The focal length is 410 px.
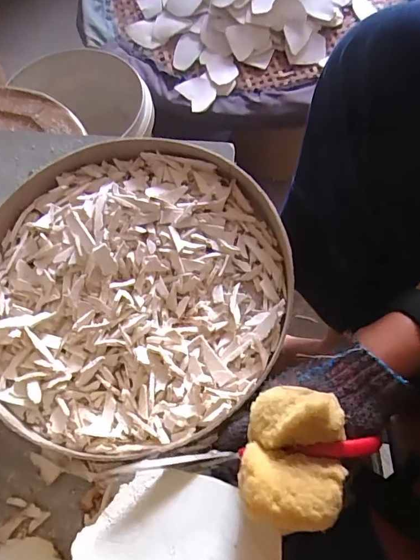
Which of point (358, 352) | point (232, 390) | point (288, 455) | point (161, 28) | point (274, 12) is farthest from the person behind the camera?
point (161, 28)

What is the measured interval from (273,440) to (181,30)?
2.884 ft

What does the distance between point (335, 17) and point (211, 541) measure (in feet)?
2.945

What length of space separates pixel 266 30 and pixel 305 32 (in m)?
0.079

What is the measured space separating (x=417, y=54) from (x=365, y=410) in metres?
0.263

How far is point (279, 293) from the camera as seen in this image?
40.0 cm

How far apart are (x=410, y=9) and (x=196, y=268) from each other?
279 millimetres

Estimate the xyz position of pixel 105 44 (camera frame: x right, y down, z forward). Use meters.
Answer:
(-0.230, -0.517, 0.863)

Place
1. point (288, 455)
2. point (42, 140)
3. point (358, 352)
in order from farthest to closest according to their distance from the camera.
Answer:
point (42, 140) → point (358, 352) → point (288, 455)

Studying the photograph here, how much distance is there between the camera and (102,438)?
0.355 meters

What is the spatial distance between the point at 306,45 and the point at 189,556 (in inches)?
32.77

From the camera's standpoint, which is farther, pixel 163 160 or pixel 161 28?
pixel 161 28

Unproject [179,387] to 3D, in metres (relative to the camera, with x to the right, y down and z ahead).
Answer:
(-0.026, 0.090, 0.359)

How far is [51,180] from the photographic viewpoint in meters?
0.443

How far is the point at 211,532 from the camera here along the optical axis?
0.928 feet

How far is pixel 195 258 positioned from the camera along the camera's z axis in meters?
0.403

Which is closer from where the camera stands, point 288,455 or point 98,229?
point 288,455

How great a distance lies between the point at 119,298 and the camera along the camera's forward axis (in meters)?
0.384

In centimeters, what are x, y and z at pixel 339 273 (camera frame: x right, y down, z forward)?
(13.0, -0.7, 41.4)

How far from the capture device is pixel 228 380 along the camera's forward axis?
36.8cm

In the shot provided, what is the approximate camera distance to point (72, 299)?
0.390 meters

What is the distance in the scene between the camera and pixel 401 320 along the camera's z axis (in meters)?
0.293

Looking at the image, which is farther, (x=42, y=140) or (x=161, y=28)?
(x=161, y=28)
